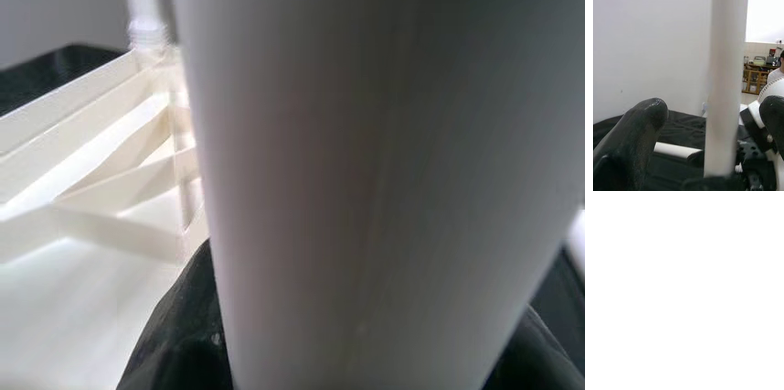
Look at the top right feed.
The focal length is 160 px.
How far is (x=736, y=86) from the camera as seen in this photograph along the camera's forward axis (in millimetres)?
108

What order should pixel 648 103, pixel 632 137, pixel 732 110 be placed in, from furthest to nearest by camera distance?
1. pixel 732 110
2. pixel 648 103
3. pixel 632 137

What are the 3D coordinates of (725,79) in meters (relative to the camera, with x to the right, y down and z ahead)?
(0.025, -0.011, 0.105)

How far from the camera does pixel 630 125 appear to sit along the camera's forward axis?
6.8 cm

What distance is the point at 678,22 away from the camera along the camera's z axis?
828mm

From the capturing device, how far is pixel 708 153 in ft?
0.43

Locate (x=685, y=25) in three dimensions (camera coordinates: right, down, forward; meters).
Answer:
(-0.014, -0.381, 0.879)

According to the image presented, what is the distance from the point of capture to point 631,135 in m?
0.06

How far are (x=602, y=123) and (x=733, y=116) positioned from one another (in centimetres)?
54.7

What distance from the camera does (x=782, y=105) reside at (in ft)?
0.26

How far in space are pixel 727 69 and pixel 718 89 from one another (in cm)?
1.5

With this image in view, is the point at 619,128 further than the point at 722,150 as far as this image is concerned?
No

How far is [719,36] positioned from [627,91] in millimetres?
594

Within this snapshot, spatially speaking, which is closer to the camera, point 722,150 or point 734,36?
point 734,36

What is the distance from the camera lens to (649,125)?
0.08 metres

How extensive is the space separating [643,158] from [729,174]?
0.303ft

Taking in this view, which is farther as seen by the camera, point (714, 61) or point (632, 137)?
point (714, 61)

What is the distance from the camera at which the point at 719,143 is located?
12.1 centimetres

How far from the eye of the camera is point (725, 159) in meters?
0.13

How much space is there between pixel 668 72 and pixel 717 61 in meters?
0.76

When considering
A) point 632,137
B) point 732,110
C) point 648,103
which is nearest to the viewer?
point 632,137

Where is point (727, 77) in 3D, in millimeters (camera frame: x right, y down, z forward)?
(26, -12, 104)
